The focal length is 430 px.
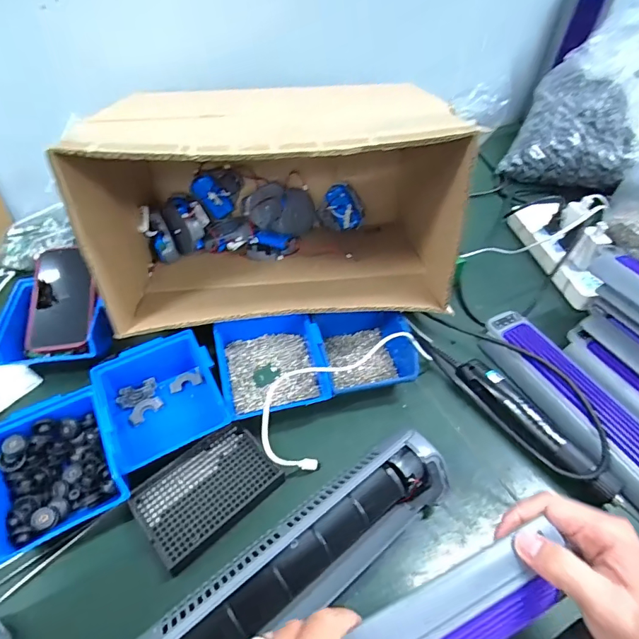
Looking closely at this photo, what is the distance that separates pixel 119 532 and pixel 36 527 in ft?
0.24

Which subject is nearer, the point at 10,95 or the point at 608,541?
the point at 608,541

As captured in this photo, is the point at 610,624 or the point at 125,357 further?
the point at 125,357

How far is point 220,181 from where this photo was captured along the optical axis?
0.69 meters

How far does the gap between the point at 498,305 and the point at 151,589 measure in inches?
22.28

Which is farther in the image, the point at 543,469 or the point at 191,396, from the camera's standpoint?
the point at 191,396

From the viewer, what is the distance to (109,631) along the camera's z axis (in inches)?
15.10

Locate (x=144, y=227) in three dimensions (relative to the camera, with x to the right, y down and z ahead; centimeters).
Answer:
(-25.4, -13.3, 62.3)

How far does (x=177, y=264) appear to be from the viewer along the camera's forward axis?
0.65m

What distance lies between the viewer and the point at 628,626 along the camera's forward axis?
0.25m

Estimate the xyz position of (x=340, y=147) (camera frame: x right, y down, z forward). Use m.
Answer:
(0.020, -0.165, 0.412)

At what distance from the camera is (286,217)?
0.69 metres

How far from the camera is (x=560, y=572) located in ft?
0.88

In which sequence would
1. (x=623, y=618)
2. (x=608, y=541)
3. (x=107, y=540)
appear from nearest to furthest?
(x=623, y=618) → (x=608, y=541) → (x=107, y=540)

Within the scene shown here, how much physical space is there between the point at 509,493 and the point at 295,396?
257 mm

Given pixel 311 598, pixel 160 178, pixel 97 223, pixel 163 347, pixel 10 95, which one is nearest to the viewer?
pixel 311 598

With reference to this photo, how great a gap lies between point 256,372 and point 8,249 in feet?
1.54

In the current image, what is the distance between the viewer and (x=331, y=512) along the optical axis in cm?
38.1

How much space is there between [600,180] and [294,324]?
65.0 cm

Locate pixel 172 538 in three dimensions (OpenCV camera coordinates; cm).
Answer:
(-14.1, 21.0, 41.1)

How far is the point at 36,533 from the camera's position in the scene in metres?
0.40

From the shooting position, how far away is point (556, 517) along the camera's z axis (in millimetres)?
309

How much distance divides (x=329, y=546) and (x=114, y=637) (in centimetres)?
21.0
